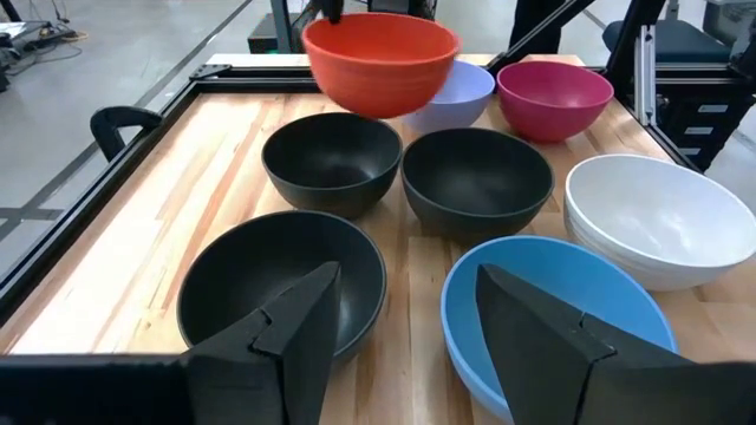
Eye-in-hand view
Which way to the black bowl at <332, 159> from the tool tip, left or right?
left
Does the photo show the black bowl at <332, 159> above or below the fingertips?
above
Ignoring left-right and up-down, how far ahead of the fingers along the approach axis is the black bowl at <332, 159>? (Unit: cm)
approx. 37.7cm
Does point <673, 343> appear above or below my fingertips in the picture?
below
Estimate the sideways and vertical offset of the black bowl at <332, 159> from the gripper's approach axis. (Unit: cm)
7.2cm left / 4.2cm down
